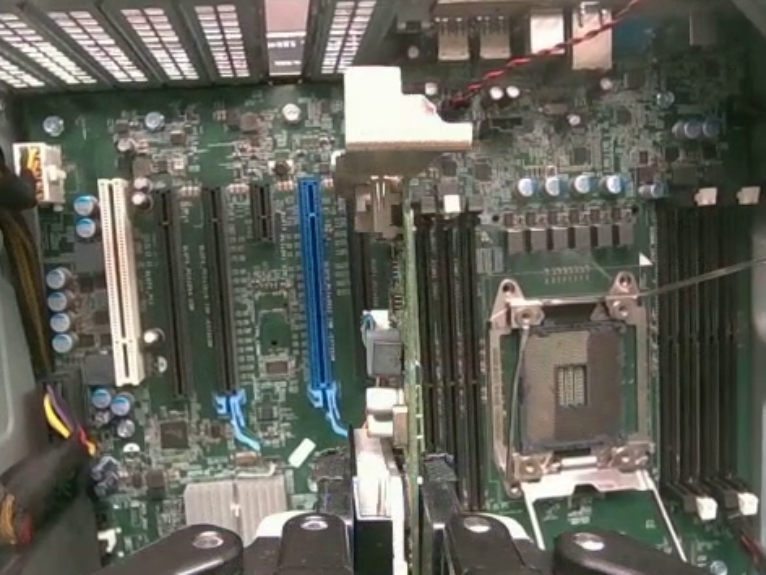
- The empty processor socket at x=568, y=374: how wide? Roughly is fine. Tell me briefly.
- The true width of the empty processor socket at x=568, y=374 is 0.05m.
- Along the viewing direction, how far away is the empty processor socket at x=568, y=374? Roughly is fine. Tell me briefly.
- Seen from the camera, the empty processor socket at x=568, y=374 lies at a depth of 0.30m.
